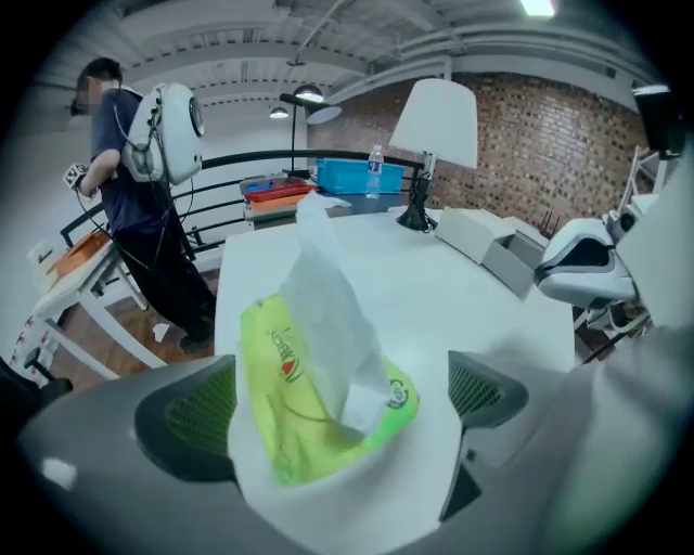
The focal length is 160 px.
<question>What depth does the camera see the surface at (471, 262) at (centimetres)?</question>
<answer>31.5 centimetres</answer>
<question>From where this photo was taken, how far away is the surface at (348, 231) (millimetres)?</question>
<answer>372 millimetres</answer>
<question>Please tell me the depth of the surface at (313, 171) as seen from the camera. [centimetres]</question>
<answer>112.8 centimetres</answer>
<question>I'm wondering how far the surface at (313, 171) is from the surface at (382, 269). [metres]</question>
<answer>1.208 metres</answer>
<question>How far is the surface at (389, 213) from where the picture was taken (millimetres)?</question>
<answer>522 millimetres</answer>
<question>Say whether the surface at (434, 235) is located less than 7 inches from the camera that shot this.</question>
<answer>Nope</answer>
